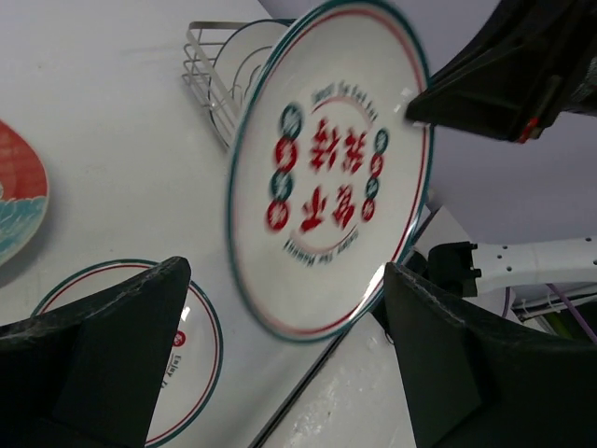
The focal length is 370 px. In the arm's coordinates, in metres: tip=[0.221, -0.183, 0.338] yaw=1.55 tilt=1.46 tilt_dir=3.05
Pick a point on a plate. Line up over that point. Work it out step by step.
Plate: pixel (330, 168)
Where the gripper would land: (241, 300)
Offset right in the image ≈ 0.040 m
Offset up in the image ≈ 0.085 m
Image right, in the arm's axes = (cos(yaw), sin(yaw)) = (cos(1.55), sin(1.55)) = (0.021, 1.000)
Image up, in the arm's axes = (-sin(yaw), cos(yaw)) = (-1.000, 0.021)
Move = offset right × image right + offset up × image up = 0.040 × (0.021, 1.000) + 0.085 × (-1.000, 0.021) = (-0.084, 0.042) m
Target = tip + move = (0.221, -0.183) + (-0.084, 0.042) = (0.137, -0.141) m
Length of the move = √((-0.084)² + 0.042²) = 0.094 m
Lined up already (within 0.02 m)? 0.094 ≥ 0.02, so no
